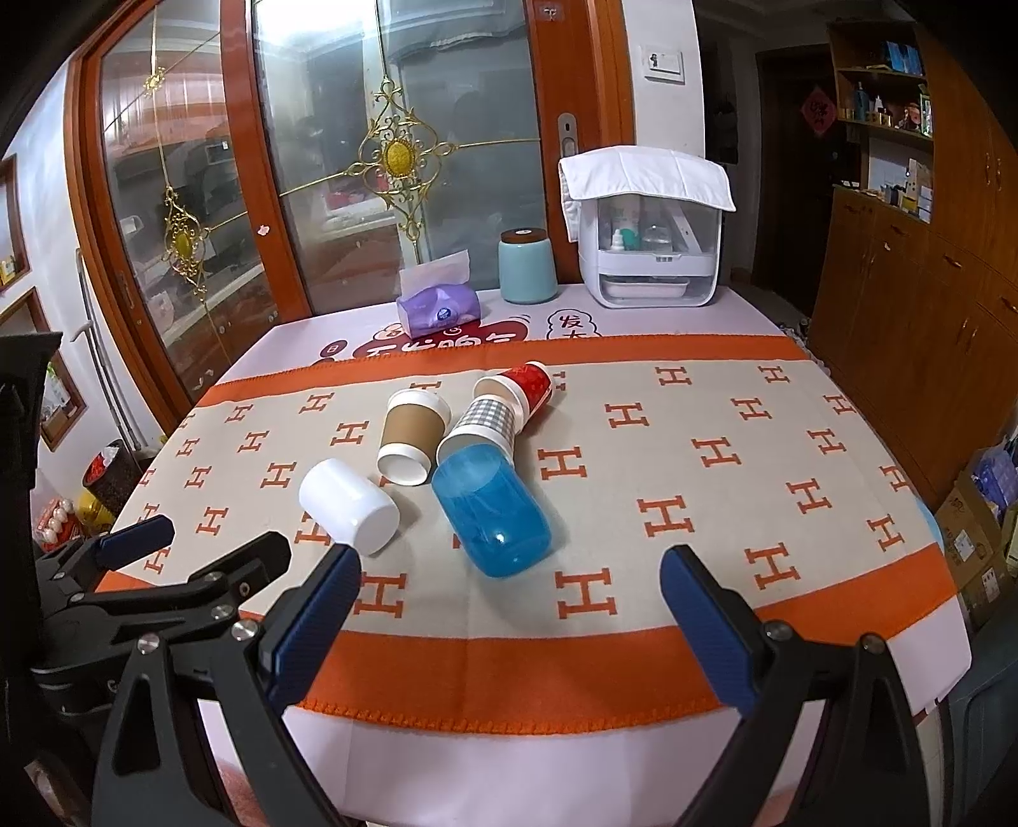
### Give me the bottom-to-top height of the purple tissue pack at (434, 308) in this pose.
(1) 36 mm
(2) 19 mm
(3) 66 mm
3

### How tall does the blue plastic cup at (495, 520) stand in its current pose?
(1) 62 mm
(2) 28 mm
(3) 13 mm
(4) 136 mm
1

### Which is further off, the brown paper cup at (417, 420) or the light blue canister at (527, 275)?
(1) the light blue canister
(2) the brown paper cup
1

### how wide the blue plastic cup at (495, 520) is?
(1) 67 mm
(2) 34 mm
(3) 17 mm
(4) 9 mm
1

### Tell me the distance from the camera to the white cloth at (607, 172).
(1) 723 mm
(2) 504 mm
2

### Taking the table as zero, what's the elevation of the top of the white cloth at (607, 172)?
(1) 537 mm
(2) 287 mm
2

